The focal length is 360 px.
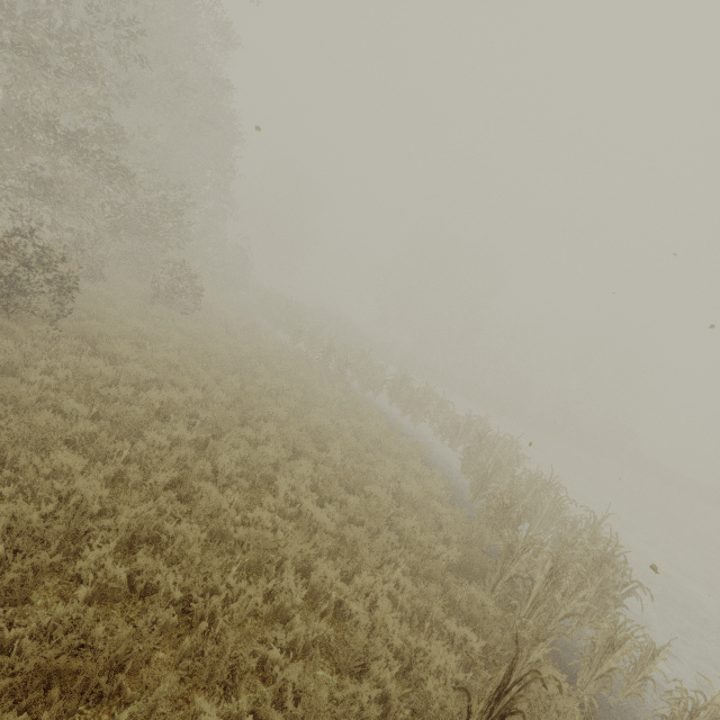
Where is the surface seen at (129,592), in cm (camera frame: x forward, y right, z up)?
(431, -275, -278)

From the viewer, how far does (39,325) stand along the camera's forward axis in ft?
28.9

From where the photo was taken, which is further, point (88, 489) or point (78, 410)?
point (78, 410)

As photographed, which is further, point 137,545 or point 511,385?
point 511,385

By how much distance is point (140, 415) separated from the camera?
6.74 m

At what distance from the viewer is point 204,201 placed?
24125 millimetres

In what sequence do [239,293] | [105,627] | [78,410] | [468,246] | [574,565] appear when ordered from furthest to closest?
1. [468,246]
2. [239,293]
3. [78,410]
4. [574,565]
5. [105,627]

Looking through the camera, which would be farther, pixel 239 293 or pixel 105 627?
pixel 239 293

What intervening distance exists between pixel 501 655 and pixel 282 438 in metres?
5.87

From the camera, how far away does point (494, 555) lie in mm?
8859

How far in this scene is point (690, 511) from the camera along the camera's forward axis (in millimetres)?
29234

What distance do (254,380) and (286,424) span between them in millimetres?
3061

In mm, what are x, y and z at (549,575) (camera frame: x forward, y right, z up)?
(6070, 3196, -3633)

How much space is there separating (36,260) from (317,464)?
27.8ft

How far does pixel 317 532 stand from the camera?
6562mm

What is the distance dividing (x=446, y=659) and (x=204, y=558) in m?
3.44

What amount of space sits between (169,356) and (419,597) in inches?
341

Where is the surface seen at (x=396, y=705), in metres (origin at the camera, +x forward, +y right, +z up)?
(4.02, 0.41, -3.86)

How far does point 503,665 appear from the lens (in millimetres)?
5188

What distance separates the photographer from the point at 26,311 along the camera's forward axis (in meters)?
8.59

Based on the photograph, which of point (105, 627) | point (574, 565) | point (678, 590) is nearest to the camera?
point (105, 627)

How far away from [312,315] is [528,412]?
25320mm

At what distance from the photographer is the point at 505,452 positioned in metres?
13.8
